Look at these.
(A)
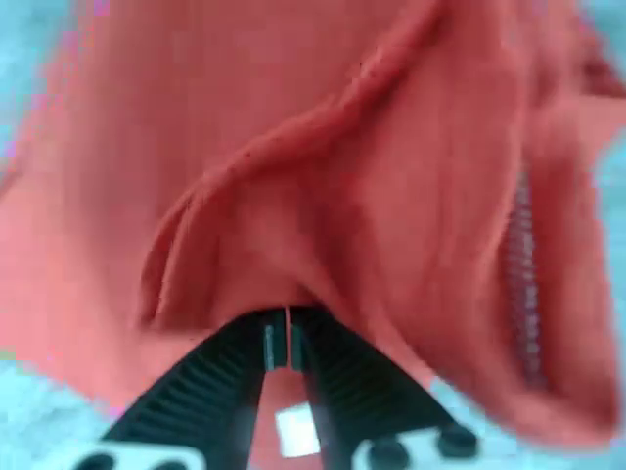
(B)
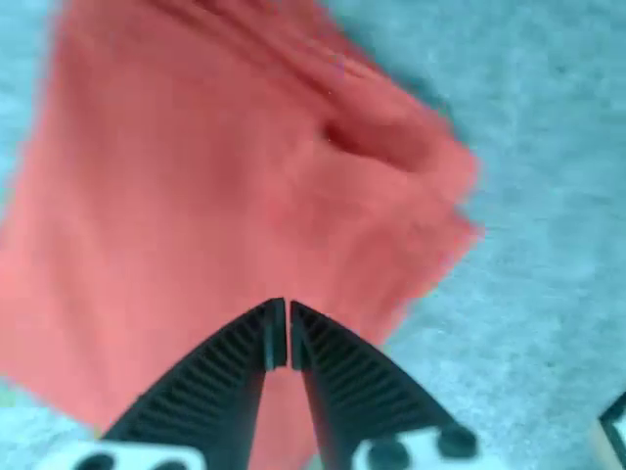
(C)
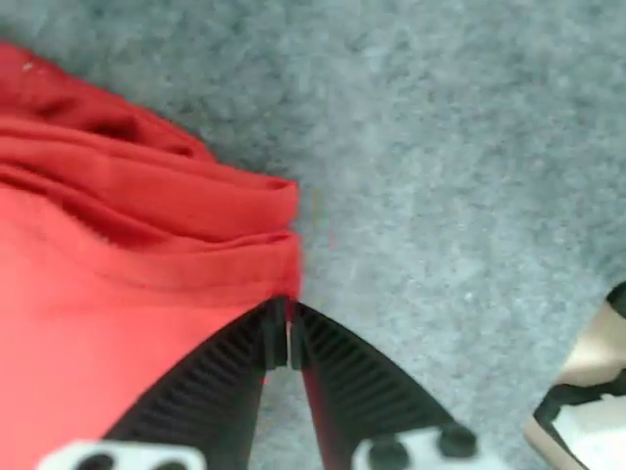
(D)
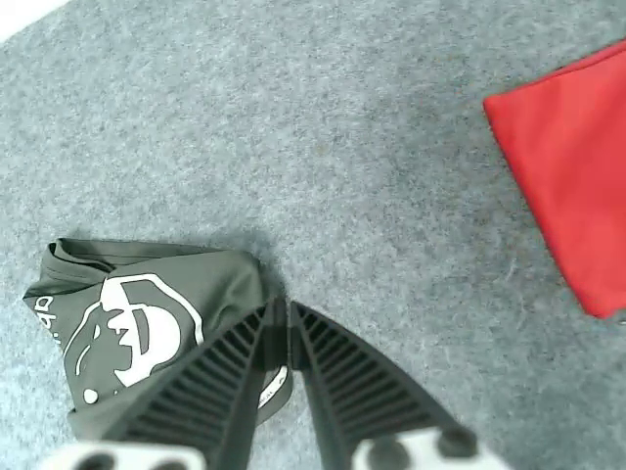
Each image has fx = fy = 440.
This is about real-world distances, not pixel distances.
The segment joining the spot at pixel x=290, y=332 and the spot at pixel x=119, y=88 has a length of 12.4 in.
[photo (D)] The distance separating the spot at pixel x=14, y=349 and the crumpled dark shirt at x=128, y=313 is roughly 5.6 in.
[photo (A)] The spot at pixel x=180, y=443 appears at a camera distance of 3.2 in.
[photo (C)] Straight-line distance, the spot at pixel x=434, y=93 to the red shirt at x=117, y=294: 4.4 in.
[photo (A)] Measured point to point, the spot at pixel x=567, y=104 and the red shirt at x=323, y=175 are 2.5 in apart.
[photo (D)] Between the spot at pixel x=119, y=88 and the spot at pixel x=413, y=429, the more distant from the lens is the spot at pixel x=119, y=88.
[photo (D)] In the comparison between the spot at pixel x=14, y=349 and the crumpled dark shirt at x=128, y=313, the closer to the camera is the crumpled dark shirt at x=128, y=313.
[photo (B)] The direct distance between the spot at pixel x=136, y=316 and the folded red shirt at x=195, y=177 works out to 2.6 in.
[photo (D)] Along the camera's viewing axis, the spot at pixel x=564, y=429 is 10.4 in out.
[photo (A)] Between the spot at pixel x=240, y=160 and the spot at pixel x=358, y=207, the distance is 1.4 in.
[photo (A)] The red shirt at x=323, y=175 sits 4.8 in from the camera.
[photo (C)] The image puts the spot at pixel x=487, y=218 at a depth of 5.5 in.
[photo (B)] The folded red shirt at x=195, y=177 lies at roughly 6.6 in from the camera.
